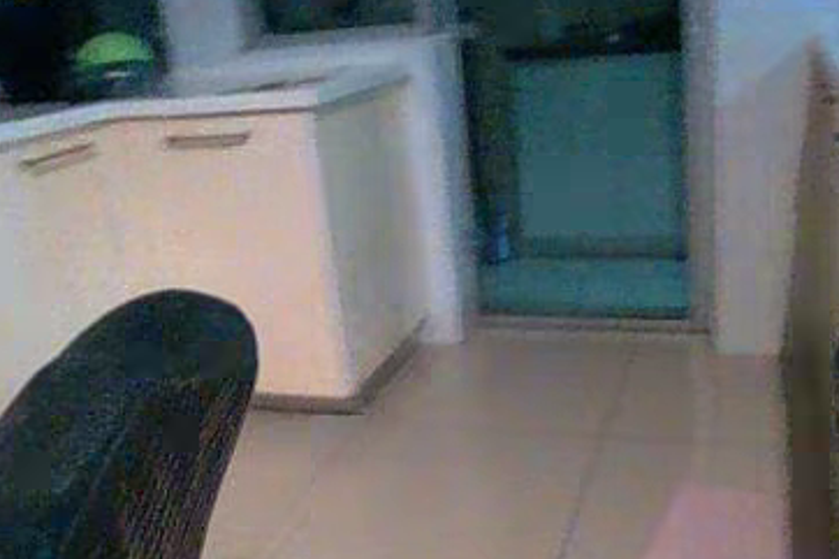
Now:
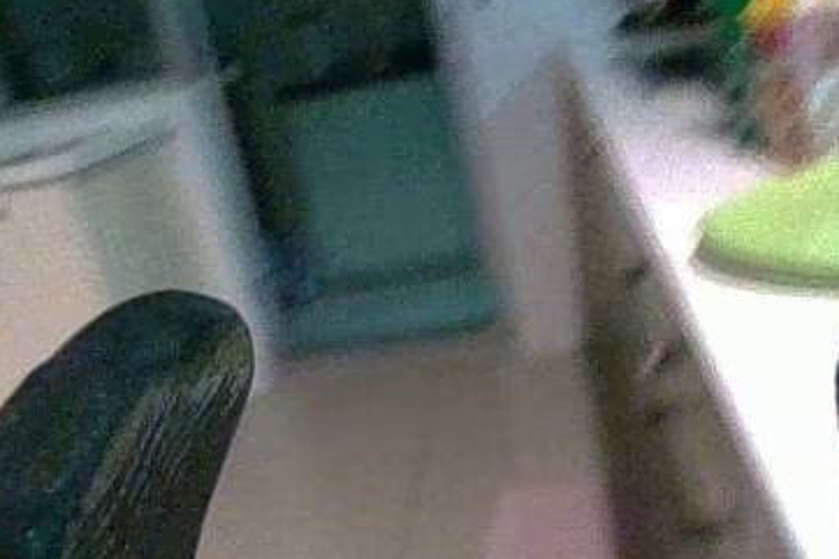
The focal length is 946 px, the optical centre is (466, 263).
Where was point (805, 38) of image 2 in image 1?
out of view
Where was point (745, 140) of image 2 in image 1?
out of view
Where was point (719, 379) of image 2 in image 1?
out of view
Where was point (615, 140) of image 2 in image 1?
out of view
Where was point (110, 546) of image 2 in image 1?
on the gripper
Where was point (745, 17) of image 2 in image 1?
out of view
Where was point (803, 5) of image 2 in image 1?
out of view
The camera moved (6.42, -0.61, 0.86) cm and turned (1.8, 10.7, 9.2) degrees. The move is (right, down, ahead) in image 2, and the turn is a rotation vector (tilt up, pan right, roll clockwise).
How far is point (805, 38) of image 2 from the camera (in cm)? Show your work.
In image 1: out of view, so can't triangulate
Estimated depth ~ 57.6 cm
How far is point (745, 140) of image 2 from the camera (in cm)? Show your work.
In image 1: out of view, so can't triangulate
Estimated depth ~ 70.8 cm
